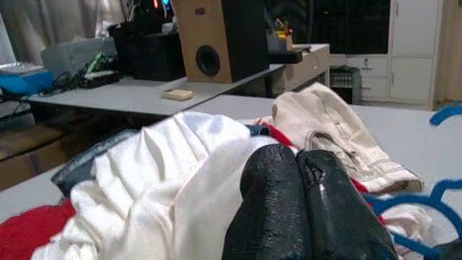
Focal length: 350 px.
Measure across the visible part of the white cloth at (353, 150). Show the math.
Actual span ≈ 24.7 cm
Endpoints: (284, 93), (402, 190)
Span in pixels = sqrt((402 - 284)^2 + (190 - 93)^2) = 153 px
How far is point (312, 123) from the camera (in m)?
0.530
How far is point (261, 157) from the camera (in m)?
0.086
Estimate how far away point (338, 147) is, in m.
0.522
